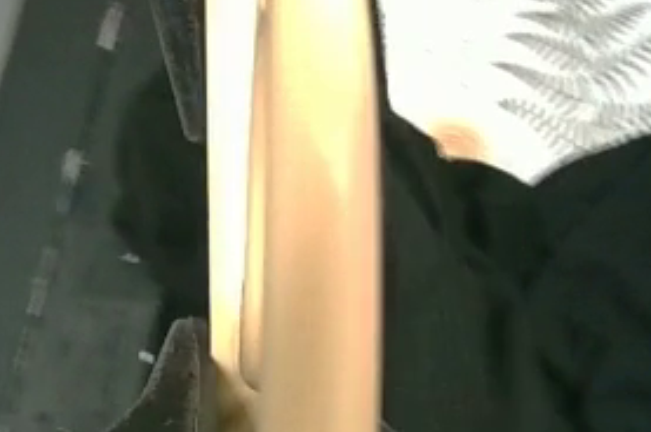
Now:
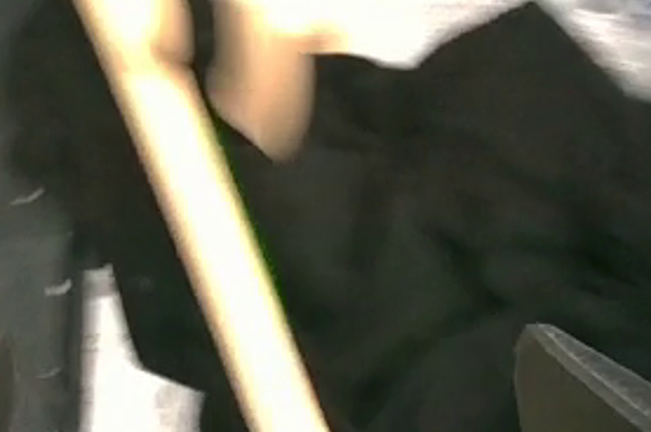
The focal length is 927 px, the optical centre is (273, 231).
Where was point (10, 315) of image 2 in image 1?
[96, 373]
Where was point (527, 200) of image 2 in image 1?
[642, 341]
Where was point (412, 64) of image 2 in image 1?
[539, 177]
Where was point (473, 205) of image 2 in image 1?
[584, 337]
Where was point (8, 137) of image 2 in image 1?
[120, 192]
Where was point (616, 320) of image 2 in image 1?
out of view
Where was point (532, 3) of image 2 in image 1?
out of view
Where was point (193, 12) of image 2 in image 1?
hidden
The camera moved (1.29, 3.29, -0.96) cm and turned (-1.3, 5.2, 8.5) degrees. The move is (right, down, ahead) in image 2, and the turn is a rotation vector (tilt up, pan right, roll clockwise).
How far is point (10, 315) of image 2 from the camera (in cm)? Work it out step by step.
In image 1: (96, 373)
Lens distortion: small
With the camera's turn undone = (96, 373) rotated by (1.3, -5.2, -8.5) degrees = (30, 386)
Shift in y = 386 - 315 = 71 px
Pixels from centre = 386 - 231 = 155 px
Depth = (focal length · move down - pixels from centre · move ahead) / shift = (927 · 3.29 - 155 · (-0.96)) / 71 = (3049.83 - (-148.8)) / 71 = 3198.63 / 71 = 45.1 cm
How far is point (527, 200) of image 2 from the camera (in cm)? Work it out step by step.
In image 1: (642, 341)
Lens distortion: small
With the camera's turn undone = (642, 341) rotated by (1.3, -5.2, -8.5) degrees = (558, 269)
Shift in y = 269 - 200 = 69 px
Pixels from centre = 269 - 231 = 38 px
Depth = (focal length · move down - pixels from centre · move ahead) / shift = (927 · 3.29 - 38 · (-0.96)) / 69 = (3049.83 - (-36.48)) / 69 = 3086.31 / 69 = 44.7 cm
